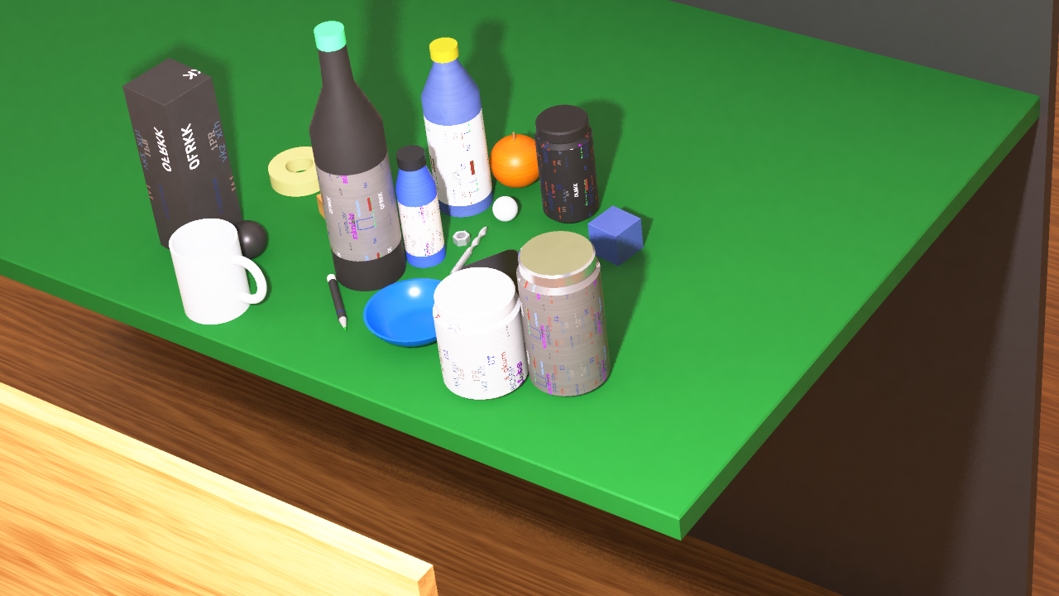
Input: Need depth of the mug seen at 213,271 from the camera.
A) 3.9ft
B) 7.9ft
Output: B
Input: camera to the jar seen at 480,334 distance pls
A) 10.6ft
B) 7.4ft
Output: B
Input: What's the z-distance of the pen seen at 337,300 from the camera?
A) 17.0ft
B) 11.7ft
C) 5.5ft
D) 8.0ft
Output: D
